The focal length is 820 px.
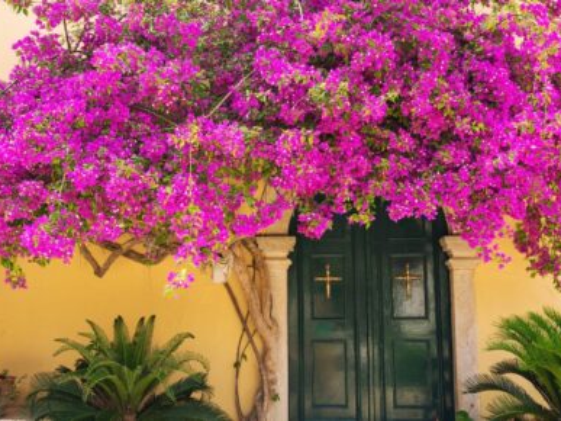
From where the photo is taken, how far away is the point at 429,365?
7.00 metres

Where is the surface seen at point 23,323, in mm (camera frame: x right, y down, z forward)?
(-2283, 1000, 7369)

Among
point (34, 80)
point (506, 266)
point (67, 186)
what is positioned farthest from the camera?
point (506, 266)

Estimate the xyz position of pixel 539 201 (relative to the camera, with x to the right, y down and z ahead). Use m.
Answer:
(1.65, -0.06, 5.19)

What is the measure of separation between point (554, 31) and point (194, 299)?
3733 mm

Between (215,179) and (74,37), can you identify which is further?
(74,37)

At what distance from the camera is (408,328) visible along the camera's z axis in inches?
278

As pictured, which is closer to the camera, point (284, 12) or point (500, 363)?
point (284, 12)

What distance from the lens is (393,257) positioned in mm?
7163

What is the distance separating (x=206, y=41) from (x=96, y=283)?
9.28 feet

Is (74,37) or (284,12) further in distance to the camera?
(74,37)

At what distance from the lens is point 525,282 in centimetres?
691

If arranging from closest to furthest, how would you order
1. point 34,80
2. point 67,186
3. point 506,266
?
1. point 67,186
2. point 34,80
3. point 506,266

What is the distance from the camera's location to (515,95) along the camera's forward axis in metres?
5.00

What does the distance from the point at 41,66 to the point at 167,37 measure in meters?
0.95

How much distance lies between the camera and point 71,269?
738cm

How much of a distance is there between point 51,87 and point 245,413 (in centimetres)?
326

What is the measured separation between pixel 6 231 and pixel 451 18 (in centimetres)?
296

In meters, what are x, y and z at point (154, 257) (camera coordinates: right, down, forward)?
(-0.98, 0.37, 6.40)

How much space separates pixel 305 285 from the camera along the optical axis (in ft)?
23.5

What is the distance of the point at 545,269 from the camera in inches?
228

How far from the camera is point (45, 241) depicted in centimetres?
440

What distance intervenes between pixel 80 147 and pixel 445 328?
369 centimetres
